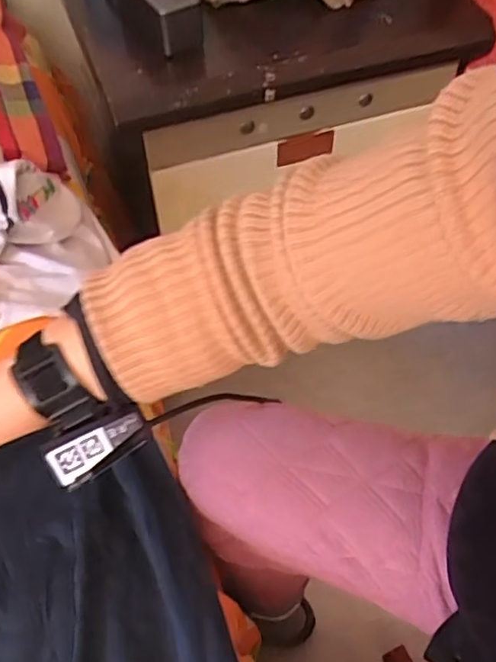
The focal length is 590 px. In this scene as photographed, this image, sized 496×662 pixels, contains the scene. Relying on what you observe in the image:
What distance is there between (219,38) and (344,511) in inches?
25.29

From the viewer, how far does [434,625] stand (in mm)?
450

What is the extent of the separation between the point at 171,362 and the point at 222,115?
51.5 cm

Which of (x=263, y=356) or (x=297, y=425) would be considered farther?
(x=297, y=425)

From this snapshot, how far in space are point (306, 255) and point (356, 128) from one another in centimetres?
64.7

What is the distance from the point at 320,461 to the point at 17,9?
91.5 centimetres

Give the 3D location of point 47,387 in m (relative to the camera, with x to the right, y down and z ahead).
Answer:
(-0.125, 0.040, 0.366)

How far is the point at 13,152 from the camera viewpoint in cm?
73.8

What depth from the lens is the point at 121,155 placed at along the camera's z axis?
1023 millimetres

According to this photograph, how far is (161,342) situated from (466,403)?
0.811m

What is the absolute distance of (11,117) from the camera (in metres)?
0.772

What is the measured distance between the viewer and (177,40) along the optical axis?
0.794 meters

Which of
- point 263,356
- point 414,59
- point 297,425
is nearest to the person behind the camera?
point 263,356

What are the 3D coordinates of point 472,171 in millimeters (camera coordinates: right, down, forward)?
(88, -58, 252)

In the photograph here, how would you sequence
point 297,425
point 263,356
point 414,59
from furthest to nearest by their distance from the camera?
point 414,59, point 297,425, point 263,356

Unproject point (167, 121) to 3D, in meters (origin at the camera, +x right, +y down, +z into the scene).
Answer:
(-0.097, -0.233, 0.766)

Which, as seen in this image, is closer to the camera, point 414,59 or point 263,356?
point 263,356

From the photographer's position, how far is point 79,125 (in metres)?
0.988

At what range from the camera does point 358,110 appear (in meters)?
0.889

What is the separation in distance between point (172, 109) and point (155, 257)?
45.5cm

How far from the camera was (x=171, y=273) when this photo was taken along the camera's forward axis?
35.1cm

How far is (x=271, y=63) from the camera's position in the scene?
788mm
